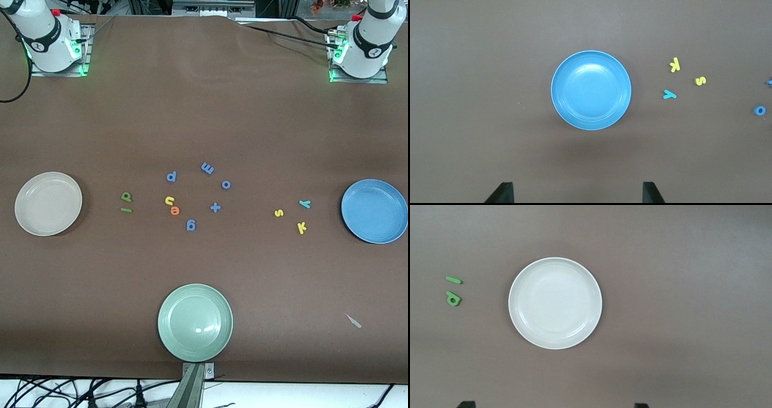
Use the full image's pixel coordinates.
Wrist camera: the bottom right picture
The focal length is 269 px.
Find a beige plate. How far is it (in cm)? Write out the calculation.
Position in the image: (555, 303)
Edge pixels: (547, 257), (562, 349)
Apparent size = sqrt((562 - 547)^2 + (349 - 257)^2) = 93 px
Physical size ≈ 20.0 cm
Distance from the camera = focal length * physical size / apparent size = 269 * 20.0 / 93 = 57.8 cm
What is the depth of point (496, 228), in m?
0.56
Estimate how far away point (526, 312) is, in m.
0.59
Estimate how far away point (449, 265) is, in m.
0.57
